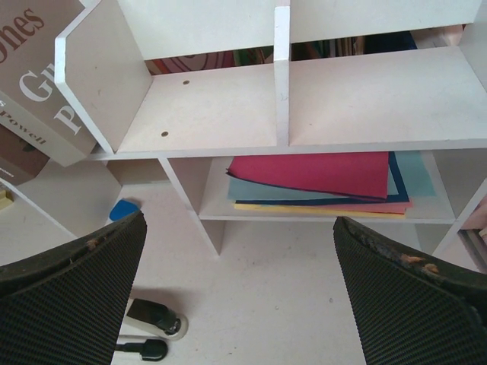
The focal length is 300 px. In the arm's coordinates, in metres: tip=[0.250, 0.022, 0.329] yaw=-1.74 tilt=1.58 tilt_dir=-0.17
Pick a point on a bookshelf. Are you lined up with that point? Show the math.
Bookshelf: pixel (420, 99)
Where the gripper would land if lowered straight down: (287, 355)
Offset right in the picture: about 0.161 m
Offset up in the picture: about 0.169 m
Picture right, in the arm's axes = (cos(yaw), sin(yaw)) = (cos(-1.74), sin(-1.74)) = (-0.168, -0.986)
Picture up, in the arm's axes = (-sin(yaw), cos(yaw)) = (0.986, -0.168)
Move = offset right * picture right + offset up * picture up = 0.161 * (-0.168, -0.986) + 0.169 * (0.986, -0.168) = (0.140, -0.187) m
Goal = tip + move = (0.250, 0.022) + (0.140, -0.187) = (0.390, -0.165) m
Distance to move = sqrt(0.140^2 + (-0.187)^2) = 0.234 m
Lined up (within 0.02 m)? 0.234 >= 0.02, so no
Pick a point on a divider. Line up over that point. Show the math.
Divider: pixel (102, 75)
Where the gripper would land if lowered straight down: (287, 355)
Offset right in the picture: about -0.146 m
Offset up in the picture: about 0.194 m
Picture right, in the arm's axes = (cos(yaw), sin(yaw)) = (cos(-1.74), sin(-1.74)) = (-0.168, -0.986)
Picture up, in the arm's axes = (-sin(yaw), cos(yaw)) = (0.986, -0.168)
Move = offset right * picture right + offset up * picture up = -0.146 * (-0.168, -0.986) + 0.194 * (0.986, -0.168) = (0.216, 0.111) m
Goal = tip + move = (0.250, 0.022) + (0.216, 0.111) = (0.466, 0.133) m
Distance to move = sqrt(0.216^2 + 0.111^2) = 0.243 m
Lined up to begin with (within 0.02 m)? 0.243 >= 0.02, so no
